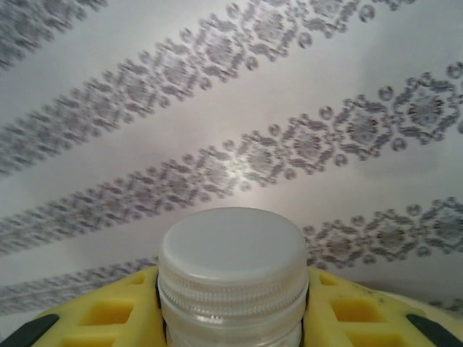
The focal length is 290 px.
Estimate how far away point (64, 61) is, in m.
0.375
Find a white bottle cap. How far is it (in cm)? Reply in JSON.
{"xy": [234, 281], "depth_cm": 6.5}
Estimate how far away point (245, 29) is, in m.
0.305
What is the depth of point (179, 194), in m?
0.396
